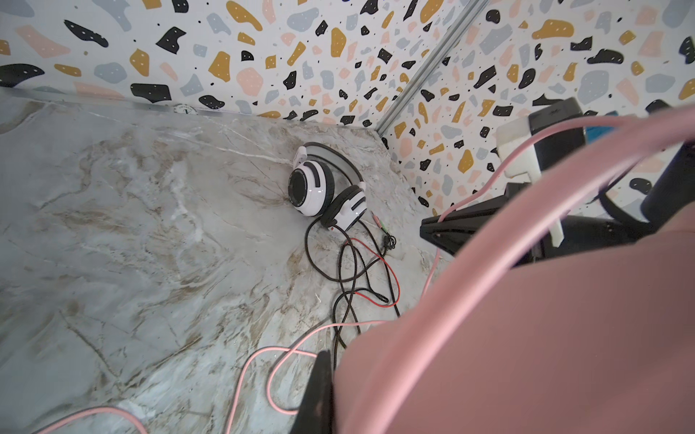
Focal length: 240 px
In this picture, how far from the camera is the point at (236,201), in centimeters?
The point at (236,201) sits about 42.7 cm away.

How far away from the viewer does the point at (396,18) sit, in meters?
About 0.561 m.

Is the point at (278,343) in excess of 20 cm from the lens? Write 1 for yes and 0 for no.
1

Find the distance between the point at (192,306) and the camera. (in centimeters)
Looks like 32.1 cm.

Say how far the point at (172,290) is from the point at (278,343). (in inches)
Roughly 6.1 in.

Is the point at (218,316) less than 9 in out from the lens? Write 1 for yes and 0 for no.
0

